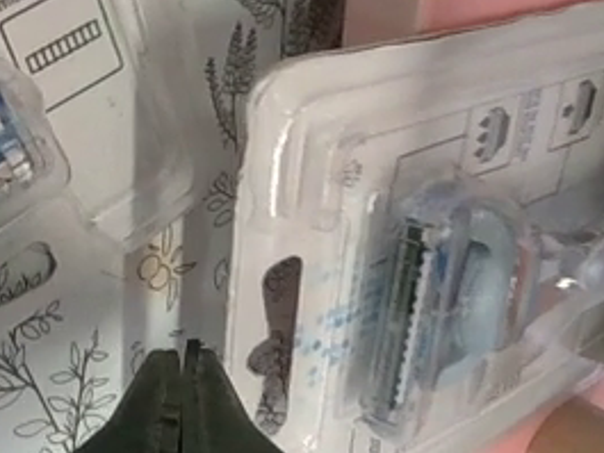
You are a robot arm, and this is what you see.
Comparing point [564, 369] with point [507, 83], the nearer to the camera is point [507, 83].
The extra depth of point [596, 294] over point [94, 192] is 3.6 centimetres.
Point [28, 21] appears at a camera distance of 12.6 centimetres.
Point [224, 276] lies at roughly 17.7 centimetres from the camera.
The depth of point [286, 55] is 16.6 centimetres.
